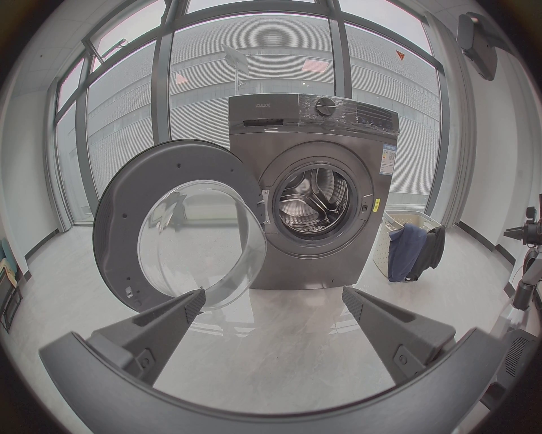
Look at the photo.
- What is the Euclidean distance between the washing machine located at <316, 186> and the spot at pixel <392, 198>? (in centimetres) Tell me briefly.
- The washing machine located at <316, 186> and the spot at pixel <392, 198> are 123.6 cm apart.
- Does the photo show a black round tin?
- No
